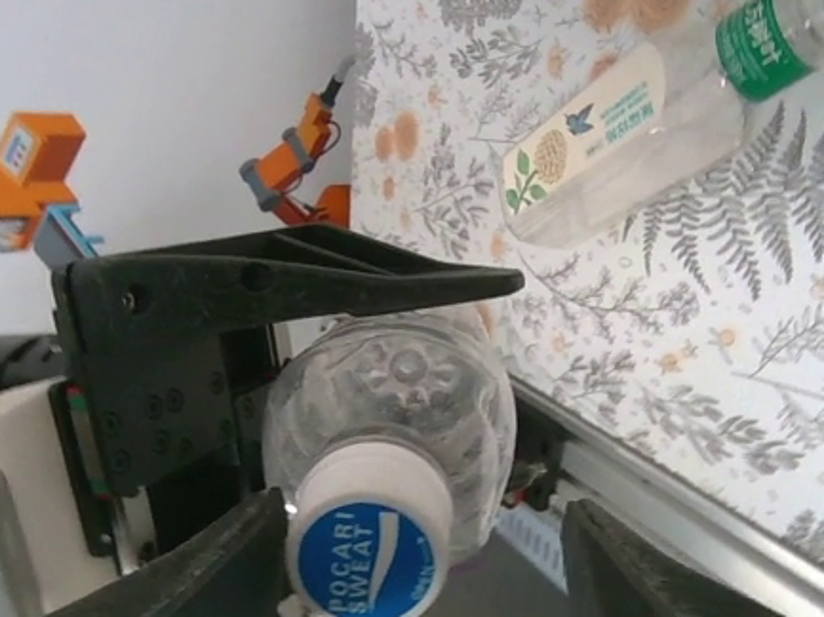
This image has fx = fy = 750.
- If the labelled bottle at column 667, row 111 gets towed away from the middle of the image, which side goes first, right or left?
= right
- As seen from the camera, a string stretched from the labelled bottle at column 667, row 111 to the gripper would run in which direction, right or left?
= left
